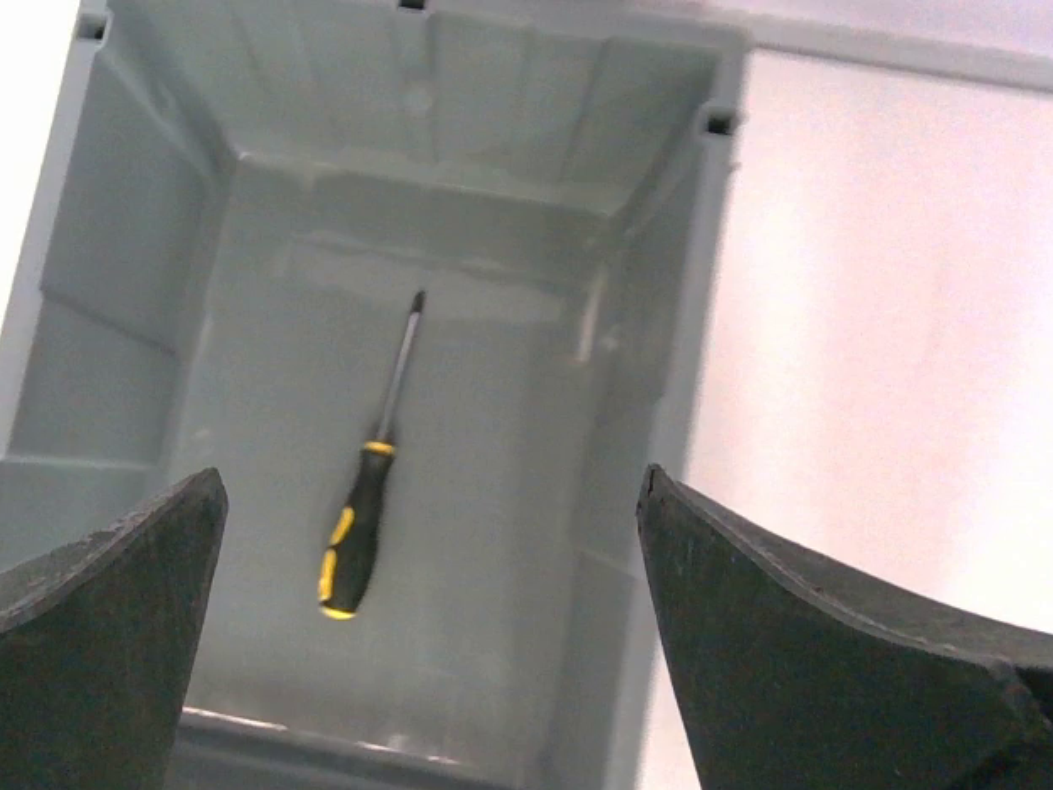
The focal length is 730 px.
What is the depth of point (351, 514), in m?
0.429
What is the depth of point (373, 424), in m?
0.454
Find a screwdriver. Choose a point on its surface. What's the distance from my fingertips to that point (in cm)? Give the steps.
Where the fingertips would meet: at (430, 488), depth ≈ 14.9 cm
Screwdriver: at (350, 556), depth ≈ 42.2 cm
Ahead = object depth - fingertip depth = 42.2 - 14.9 = 27.3 cm
Right of the fingertips ≈ -4.9 cm
Down from the fingertips ≈ 7.0 cm
Straight-line distance = √(ahead² + right² + down²) = √(27.3² + (-4.9)² + 7.0²) = 28.6 cm
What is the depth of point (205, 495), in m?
0.139
